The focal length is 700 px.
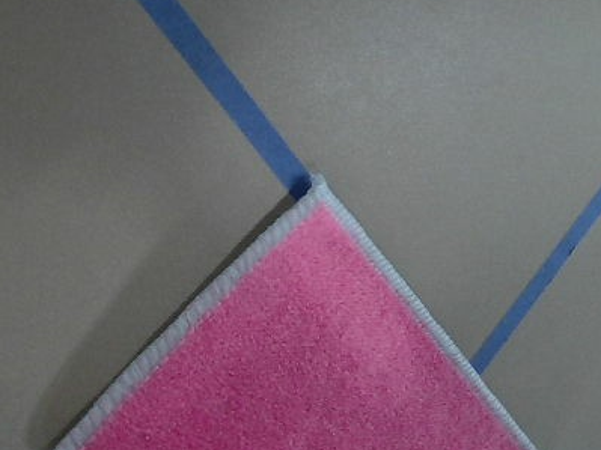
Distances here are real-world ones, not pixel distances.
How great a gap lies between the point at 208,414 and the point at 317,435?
0.046 metres

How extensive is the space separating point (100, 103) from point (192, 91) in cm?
3.0

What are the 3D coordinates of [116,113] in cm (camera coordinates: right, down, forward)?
(-5.8, -3.5, 21.6)

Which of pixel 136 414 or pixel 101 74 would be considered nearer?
pixel 101 74

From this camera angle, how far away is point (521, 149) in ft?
0.995

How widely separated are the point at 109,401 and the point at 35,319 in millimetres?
37

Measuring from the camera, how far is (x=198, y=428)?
0.800ft

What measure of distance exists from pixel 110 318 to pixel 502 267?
170 millimetres

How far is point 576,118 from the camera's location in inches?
12.48

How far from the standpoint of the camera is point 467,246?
11.67 inches

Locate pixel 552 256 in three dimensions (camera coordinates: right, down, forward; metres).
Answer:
(0.114, 0.014, 0.323)

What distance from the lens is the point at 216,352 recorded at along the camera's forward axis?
242 millimetres

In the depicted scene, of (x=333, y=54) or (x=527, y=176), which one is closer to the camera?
(x=333, y=54)

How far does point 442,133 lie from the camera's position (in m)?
0.281

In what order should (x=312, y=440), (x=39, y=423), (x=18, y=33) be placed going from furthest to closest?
(x=312, y=440) > (x=39, y=423) > (x=18, y=33)

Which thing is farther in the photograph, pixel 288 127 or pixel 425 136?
pixel 425 136

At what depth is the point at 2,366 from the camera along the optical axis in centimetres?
21.2

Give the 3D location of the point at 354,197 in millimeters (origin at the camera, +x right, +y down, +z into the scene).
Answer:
(20, -10, 265)

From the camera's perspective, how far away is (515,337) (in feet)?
1.046

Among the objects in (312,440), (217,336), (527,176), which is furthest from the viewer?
(527,176)

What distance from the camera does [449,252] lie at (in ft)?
0.957

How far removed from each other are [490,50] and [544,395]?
162 millimetres

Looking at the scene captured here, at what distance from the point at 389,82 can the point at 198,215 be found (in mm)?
90
